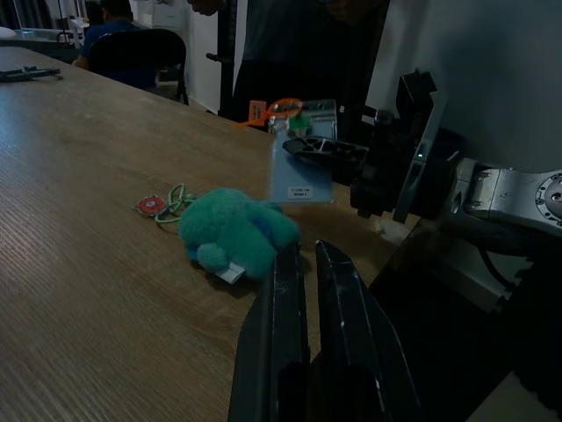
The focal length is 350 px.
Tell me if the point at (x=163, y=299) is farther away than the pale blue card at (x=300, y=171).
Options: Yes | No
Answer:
No
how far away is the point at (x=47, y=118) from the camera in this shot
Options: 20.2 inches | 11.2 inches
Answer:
20.2 inches
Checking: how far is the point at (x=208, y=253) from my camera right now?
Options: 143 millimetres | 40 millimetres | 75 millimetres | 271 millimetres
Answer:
271 millimetres
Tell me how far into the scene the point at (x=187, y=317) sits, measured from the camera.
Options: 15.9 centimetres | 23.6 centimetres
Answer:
23.6 centimetres
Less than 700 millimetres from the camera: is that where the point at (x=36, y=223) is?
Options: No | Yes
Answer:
Yes
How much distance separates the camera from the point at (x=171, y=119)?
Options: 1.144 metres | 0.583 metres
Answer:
0.583 metres
